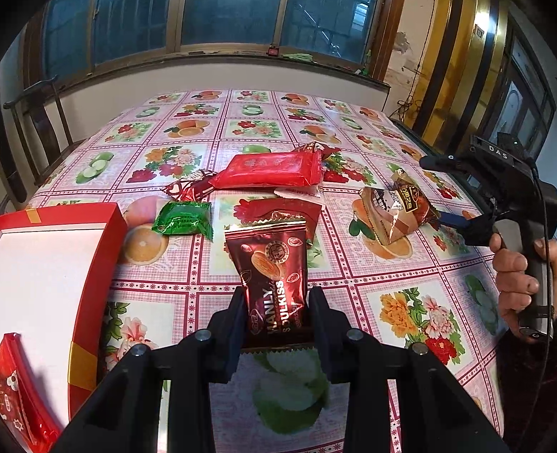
Question: is there a green packet here
Write 1 for yes and 0 for no.
Answer: 1

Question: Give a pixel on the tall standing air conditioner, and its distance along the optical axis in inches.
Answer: I can't spot any tall standing air conditioner.

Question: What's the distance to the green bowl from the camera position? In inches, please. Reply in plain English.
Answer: I can't see the green bowl here.

Question: Locate the open red box with one point.
Answer: (98, 267)

